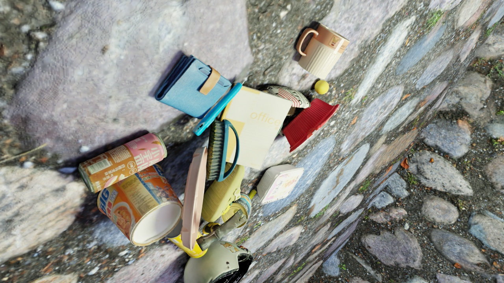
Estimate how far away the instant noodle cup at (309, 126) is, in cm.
101.5
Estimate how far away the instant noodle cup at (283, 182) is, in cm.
122.1
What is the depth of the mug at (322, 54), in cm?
86.3
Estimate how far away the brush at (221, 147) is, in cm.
81.7
